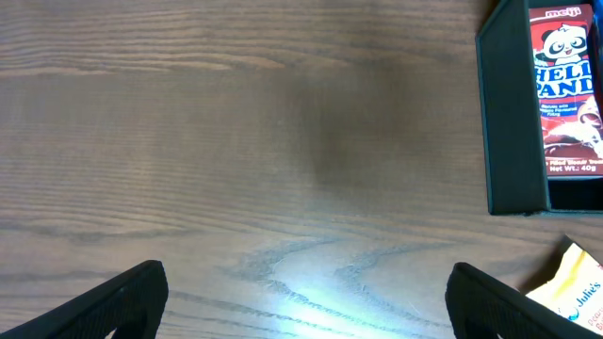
| lateral correction for the packet located at x=570, y=295 | Right |
| Wrist image vertical direction from the gripper axis for the packet located at x=570, y=295 | Down |
| the packet located at x=570, y=295 z-depth | 9.7 inches |
